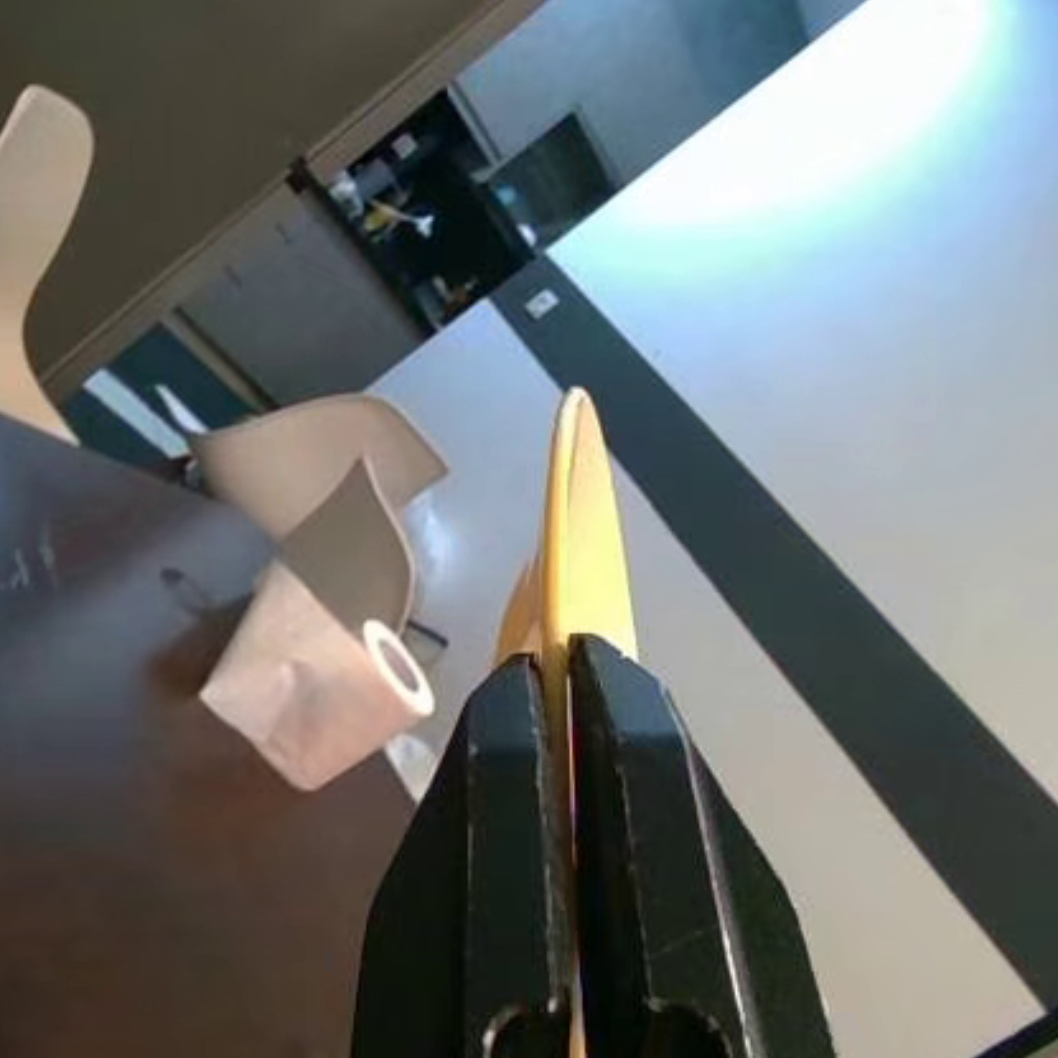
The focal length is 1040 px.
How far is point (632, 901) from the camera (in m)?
0.072
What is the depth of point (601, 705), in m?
0.092
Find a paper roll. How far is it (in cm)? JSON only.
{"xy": [314, 695], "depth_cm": 62.8}
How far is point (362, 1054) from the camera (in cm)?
6.7
